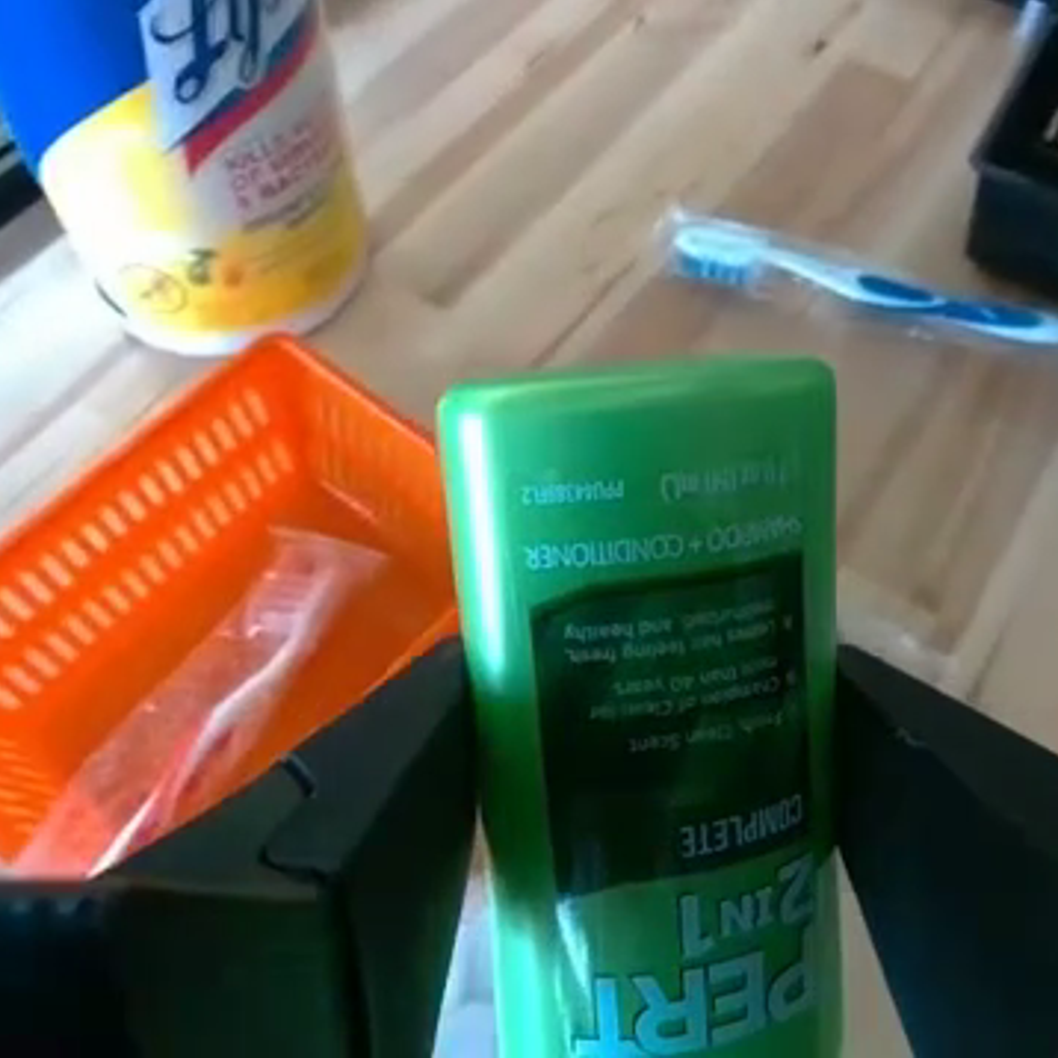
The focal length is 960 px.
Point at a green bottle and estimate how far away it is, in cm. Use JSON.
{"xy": [648, 746], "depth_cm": 8.6}
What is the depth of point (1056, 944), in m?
0.06
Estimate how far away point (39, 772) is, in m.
0.28
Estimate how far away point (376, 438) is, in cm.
29.2
